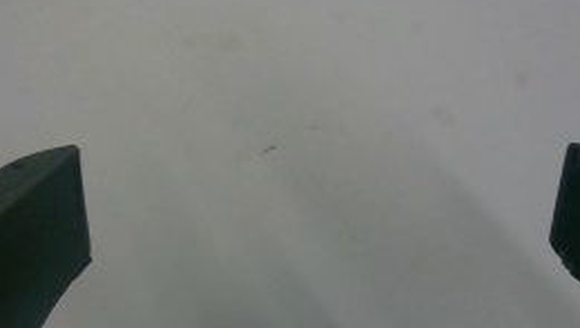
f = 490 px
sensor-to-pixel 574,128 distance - 7.4 inches
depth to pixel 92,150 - 6.4 inches
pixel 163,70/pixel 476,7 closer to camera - pixel 163,70
